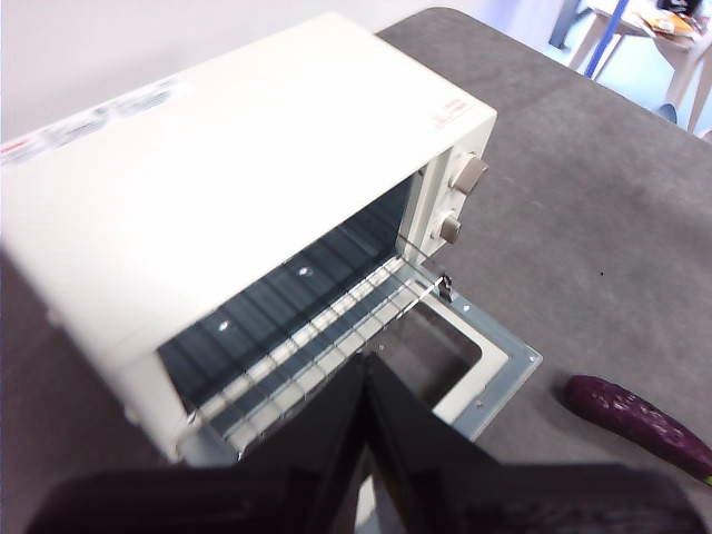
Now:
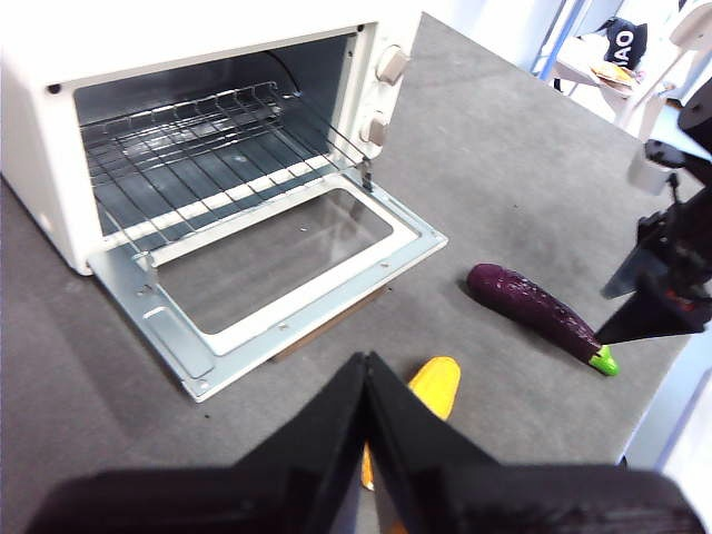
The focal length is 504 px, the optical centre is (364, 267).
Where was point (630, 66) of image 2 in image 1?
[689, 11]
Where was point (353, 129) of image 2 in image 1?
[424, 235]
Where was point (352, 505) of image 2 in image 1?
on the gripper
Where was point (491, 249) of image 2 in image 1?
[583, 340]
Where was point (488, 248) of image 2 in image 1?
[580, 339]
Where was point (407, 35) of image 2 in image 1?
[482, 141]
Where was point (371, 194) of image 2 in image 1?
[450, 304]
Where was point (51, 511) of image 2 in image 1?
on the gripper
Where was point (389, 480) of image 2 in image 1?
on the gripper
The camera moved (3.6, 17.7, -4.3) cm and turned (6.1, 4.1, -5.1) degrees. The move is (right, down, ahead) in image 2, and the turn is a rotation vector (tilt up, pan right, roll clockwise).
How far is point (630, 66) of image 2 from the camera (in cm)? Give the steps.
Same point in image 1: (689, 11)
Lens distortion: small
With the camera's turn undone = (689, 11) rotated by (-6.1, -4.1, 5.1) degrees = (645, 110)
Shift in y = 110 - 66 = 44 px
Pixels from centre = 110 - 267 = -157 px
Depth = (focal length * move down - pixels from centre * move ahead) / shift = (504 * 17.7 - (-157) * (-4.3)) / 44 = (8920.8 - 675.1) / 44 = 8245.7 / 44 = 187.4 cm
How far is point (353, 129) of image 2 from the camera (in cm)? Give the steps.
Same point in image 1: (424, 235)
Lens distortion: small
With the camera's turn undone = (424, 235) rotated by (-6.1, -4.1, 5.1) degrees = (388, 293)
Shift in y = 293 - 129 = 164 px
Pixels from centre = 293 - 267 = 26 px
Depth = (focal length * move down - pixels from centre * move ahead) / shift = (504 * 17.7 - 26 * (-4.3)) / 164 = (8920.8 - (-111.8)) / 164 = 9032.6 / 164 = 55.1 cm
